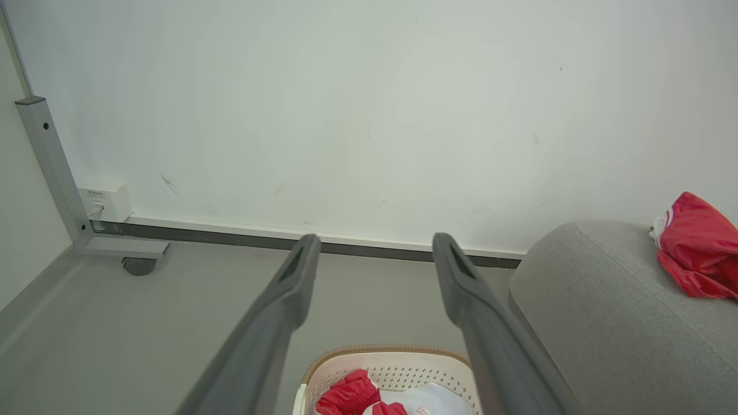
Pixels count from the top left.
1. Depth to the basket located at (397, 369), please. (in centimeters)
48.5cm
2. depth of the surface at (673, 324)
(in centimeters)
38.7cm
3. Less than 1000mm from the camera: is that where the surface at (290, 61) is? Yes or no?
yes
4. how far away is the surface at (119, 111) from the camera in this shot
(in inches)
23.1in
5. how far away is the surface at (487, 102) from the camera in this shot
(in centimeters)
65.8cm
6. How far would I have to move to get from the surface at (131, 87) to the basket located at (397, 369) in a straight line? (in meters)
0.772m
